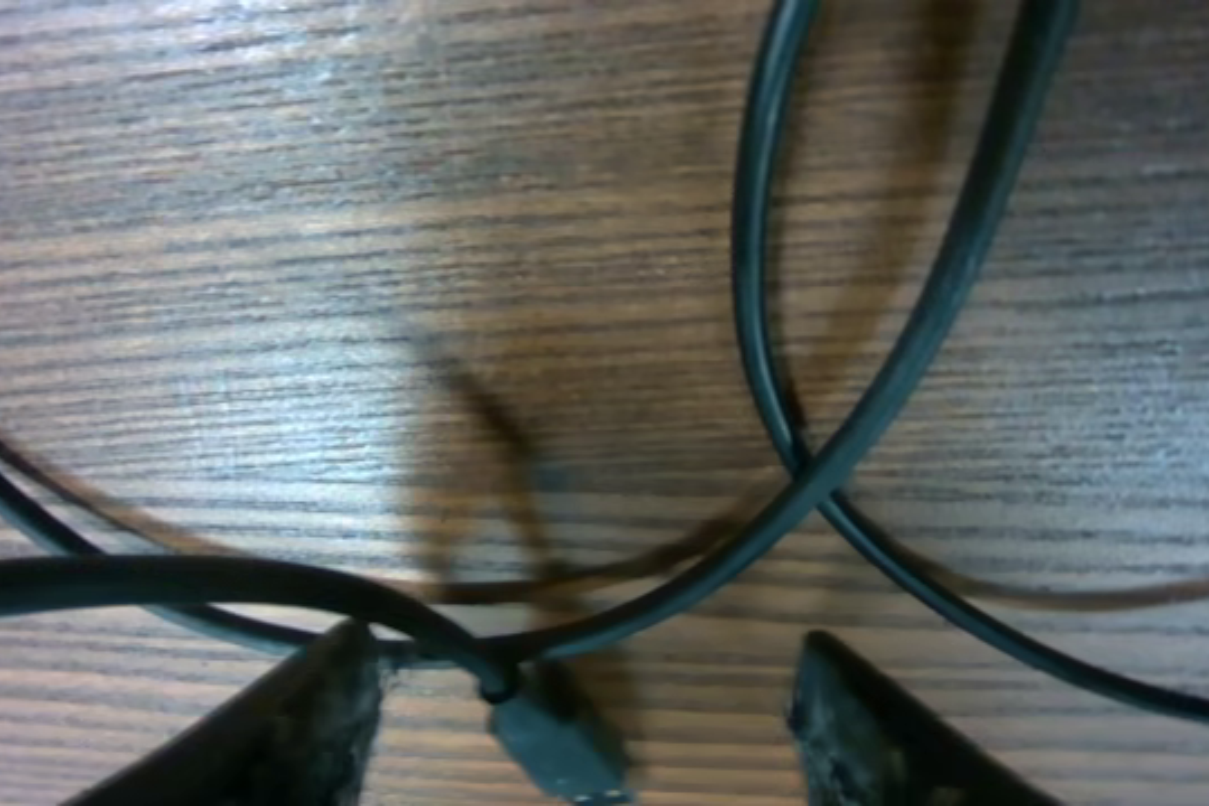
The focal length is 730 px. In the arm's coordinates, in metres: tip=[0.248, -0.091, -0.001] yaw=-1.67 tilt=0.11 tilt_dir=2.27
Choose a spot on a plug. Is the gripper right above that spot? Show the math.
Plug: pixel (551, 730)
Where the gripper would land: (593, 610)
Error right in the image ≈ -0.006 m
Error up in the image ≈ -0.022 m
Image right, in the arm's axes = (cos(yaw), sin(yaw)) = (cos(-1.67), sin(-1.67)) = (-0.099, -0.995)
Image up, in the arm's axes = (-sin(yaw), cos(yaw)) = (0.995, -0.099)
Move = error right × image right + error up × image up = -0.006 × (-0.099, -0.995) + (-0.022) × (0.995, -0.099) = (-0.021, 0.008) m
Target = tip + move = (0.248, -0.091) + (-0.021, 0.008) = (0.227, -0.083) m
Distance to move = √((-0.021)² + 0.008²) = 0.022 m
Lined up (within 0.02 m)? 0.022 ≥ 0.02, so no
